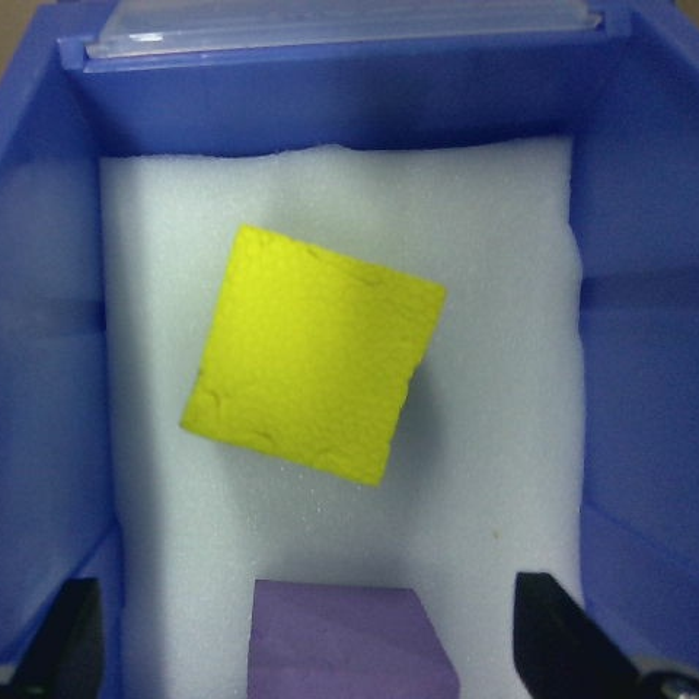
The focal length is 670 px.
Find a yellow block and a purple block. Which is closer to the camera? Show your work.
Yellow block: at (322, 334), depth: about 18.3 cm
Purple block: at (325, 641), depth: about 20.6 cm
Depths: 18.3 < 20.6
Answer: yellow block
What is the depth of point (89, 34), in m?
0.210
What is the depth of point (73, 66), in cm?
20.8
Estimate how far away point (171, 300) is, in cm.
24.6
